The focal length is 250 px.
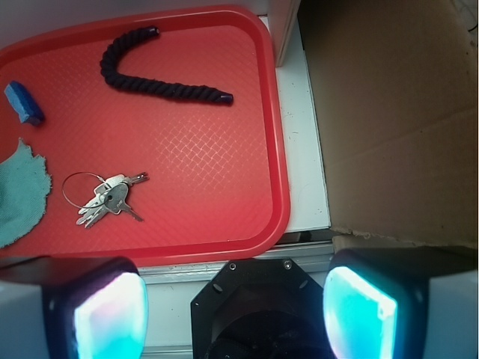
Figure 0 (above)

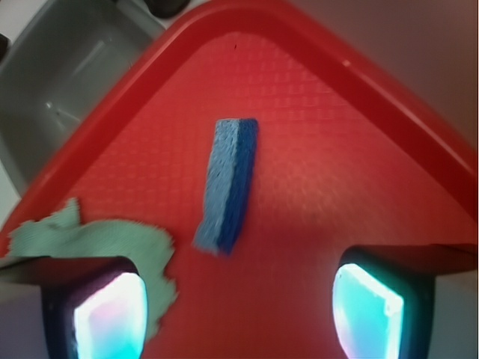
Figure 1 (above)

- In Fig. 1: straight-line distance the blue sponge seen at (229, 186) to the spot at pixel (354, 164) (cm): 8
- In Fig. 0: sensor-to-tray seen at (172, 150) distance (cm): 31
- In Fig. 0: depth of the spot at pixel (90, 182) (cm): 31
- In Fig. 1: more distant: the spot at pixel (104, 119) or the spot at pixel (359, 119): spot at pixel (104, 119)
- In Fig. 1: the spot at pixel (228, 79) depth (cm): 18
